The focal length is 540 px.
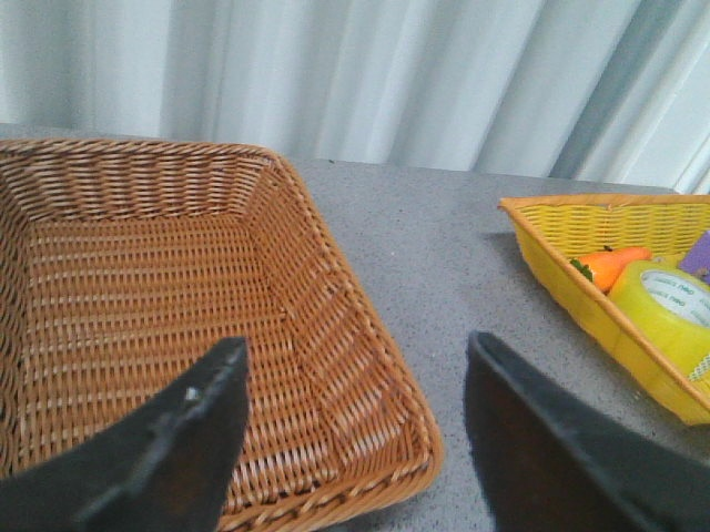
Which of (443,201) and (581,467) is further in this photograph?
(443,201)

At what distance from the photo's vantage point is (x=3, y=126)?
1.809 feet

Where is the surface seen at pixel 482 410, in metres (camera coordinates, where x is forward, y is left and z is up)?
(0.101, -0.023, -0.031)

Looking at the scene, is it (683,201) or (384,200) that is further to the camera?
(683,201)

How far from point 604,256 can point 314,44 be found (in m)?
0.381

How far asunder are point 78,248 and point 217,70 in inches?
11.25

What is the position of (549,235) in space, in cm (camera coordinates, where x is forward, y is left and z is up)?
(58.0, -20.6, 0.6)

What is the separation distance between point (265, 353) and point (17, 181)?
0.227 metres

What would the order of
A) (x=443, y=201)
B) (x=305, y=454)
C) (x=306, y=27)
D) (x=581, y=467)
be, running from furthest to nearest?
1. (x=443, y=201)
2. (x=306, y=27)
3. (x=305, y=454)
4. (x=581, y=467)

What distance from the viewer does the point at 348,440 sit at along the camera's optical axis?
317mm

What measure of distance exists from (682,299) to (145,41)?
560 millimetres

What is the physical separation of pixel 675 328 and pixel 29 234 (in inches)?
20.08

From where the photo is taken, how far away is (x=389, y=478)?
0.864ft

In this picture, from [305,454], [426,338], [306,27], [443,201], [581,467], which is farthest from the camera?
[443,201]

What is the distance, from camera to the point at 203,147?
466mm

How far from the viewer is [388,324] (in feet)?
1.465

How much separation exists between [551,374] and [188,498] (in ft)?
1.358

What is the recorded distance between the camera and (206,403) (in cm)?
9.0

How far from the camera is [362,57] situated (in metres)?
0.632

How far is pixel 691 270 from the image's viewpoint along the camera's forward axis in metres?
0.612

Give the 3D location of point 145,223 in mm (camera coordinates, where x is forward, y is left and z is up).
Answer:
(449, 173, 15)

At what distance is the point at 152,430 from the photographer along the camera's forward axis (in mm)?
78

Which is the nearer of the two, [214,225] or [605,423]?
[605,423]
